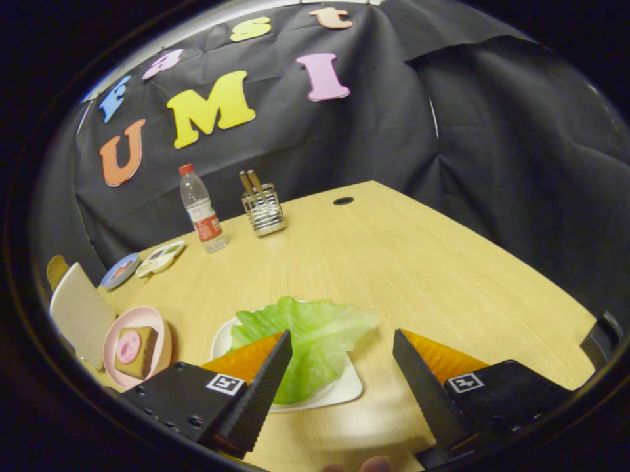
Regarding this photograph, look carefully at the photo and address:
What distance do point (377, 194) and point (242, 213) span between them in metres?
0.537

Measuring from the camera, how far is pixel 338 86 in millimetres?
635

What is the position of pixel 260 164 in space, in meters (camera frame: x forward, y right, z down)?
(0.761, -0.218, -0.313)

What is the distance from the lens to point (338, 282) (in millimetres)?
277

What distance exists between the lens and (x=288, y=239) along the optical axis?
0.443 metres

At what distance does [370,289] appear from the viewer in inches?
9.64

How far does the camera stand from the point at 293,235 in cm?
45.9

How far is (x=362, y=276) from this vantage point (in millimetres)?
272

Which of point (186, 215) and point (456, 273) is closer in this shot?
point (456, 273)

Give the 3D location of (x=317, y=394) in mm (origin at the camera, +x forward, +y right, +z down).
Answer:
(122, -6, 145)

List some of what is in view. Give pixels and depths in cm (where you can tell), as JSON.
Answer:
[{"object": "pale green lettuce leaf", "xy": [310, 337], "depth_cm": 17.5}, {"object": "water bottle", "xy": [203, 211]}, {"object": "pink plate", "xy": [157, 328]}, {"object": "cream-coloured toaster", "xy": [80, 314]}, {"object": "small white tray", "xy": [333, 391], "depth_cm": 12.2}]

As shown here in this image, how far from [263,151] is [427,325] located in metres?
0.807

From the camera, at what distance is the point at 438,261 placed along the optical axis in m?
0.250

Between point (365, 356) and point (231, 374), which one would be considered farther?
point (365, 356)

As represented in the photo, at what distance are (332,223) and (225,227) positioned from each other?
35.9 cm

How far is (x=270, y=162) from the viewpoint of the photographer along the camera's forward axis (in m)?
0.764

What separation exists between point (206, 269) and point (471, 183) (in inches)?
33.20

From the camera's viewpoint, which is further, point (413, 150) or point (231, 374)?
point (413, 150)
